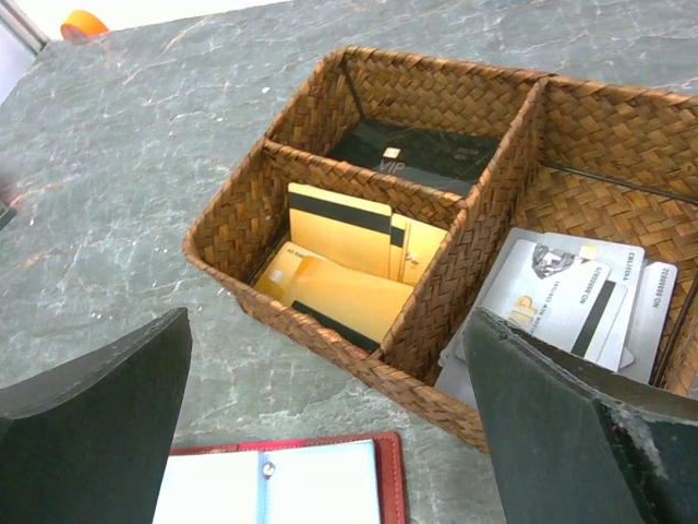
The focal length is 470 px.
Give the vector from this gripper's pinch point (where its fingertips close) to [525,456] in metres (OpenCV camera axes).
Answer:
(0.045, 0.025, -0.045)

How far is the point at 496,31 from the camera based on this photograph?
16.20 inches

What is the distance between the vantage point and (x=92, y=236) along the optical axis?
446 mm

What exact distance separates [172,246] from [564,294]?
30.7cm

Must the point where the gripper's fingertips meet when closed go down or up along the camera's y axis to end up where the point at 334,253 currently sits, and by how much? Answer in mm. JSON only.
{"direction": "up", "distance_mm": 23}

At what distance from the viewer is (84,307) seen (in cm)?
40.1

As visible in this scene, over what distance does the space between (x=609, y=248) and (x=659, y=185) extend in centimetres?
5.3

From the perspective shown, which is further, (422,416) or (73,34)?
(73,34)

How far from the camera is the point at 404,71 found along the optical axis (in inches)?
12.70

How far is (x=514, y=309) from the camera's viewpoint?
27.5 centimetres

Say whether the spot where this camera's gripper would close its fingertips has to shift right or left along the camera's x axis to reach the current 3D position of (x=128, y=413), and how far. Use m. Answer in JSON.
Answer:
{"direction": "left", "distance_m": 0.041}

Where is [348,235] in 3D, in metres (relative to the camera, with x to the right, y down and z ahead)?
(-0.001, -0.018, 0.312)

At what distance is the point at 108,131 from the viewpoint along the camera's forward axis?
0.530m

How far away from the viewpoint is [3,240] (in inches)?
19.25

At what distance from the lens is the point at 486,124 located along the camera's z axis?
12.80 inches

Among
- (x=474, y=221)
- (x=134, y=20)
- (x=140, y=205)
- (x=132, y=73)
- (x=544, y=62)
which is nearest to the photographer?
(x=474, y=221)

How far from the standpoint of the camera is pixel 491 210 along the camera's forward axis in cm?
26.5

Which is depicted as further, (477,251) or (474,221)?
(477,251)

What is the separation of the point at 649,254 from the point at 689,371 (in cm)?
11.0

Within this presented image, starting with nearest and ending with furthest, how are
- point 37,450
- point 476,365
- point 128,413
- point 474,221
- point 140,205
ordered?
point 37,450, point 128,413, point 476,365, point 474,221, point 140,205

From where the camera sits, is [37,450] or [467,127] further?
[467,127]

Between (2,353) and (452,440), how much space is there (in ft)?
1.287

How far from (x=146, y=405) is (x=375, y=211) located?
0.203 m

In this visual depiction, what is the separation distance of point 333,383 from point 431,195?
0.435 ft

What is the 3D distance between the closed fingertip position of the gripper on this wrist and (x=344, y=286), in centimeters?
16.4

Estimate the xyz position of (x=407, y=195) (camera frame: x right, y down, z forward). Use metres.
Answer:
(0.032, -0.037, 0.266)

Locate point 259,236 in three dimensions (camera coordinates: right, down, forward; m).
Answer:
(-0.065, -0.018, 0.339)
